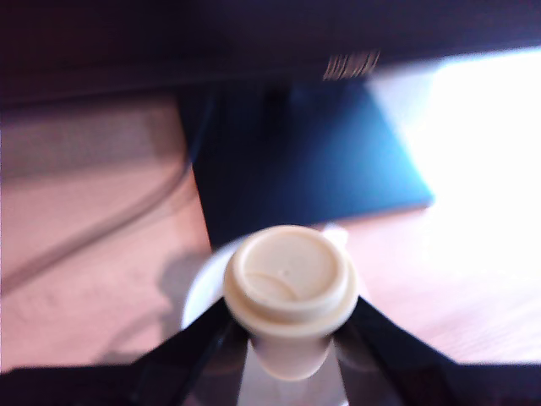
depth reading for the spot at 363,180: 30.6 centimeters.
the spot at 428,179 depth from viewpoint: 31.5 centimeters.
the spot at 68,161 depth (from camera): 30.2 centimeters.
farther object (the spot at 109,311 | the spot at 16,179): The spot at 16,179.
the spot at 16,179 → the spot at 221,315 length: 26.0 centimeters.
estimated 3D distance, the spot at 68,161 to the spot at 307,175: 18.7 centimeters.
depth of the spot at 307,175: 30.5 centimeters.
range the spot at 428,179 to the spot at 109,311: 25.6 centimeters.
